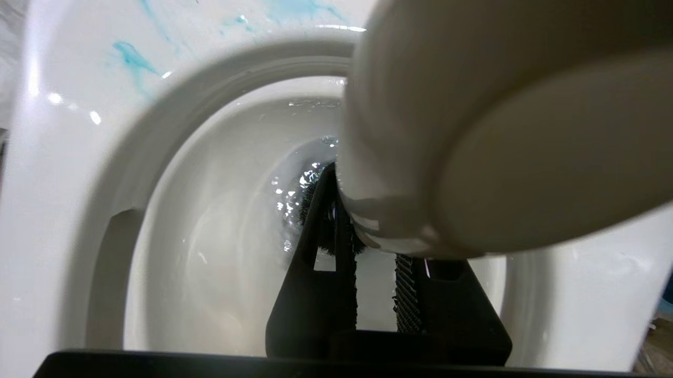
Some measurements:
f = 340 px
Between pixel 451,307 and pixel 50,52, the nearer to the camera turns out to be pixel 451,307.
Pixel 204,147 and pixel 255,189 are 3.0 inches apart.
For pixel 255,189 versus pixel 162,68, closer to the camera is pixel 162,68.
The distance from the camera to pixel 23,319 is 7.8 inches.
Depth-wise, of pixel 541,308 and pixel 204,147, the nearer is pixel 541,308.
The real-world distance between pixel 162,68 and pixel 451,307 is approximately 7.7 inches.
